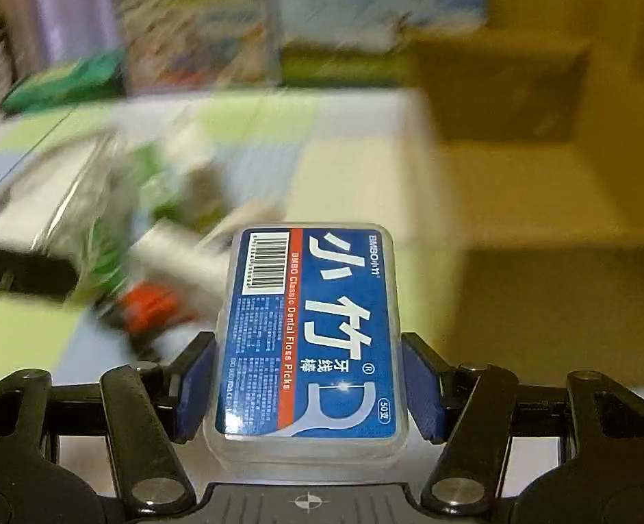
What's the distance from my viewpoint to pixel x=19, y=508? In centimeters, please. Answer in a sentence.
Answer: Relative to the camera, pixel x=19, y=508 sits at a depth of 4.9 cm.
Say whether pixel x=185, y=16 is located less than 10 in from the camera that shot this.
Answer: Nope
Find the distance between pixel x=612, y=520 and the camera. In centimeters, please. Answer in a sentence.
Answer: In this image, the depth of pixel x=612, y=520 is roughly 4.9 cm.
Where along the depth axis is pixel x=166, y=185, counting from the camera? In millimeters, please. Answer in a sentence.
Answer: The camera is separated from pixel x=166, y=185 by 400 mm.
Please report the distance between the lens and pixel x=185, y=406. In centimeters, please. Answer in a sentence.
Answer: Relative to the camera, pixel x=185, y=406 sits at a depth of 9.8 cm.
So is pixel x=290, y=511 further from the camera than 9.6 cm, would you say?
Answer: Nope
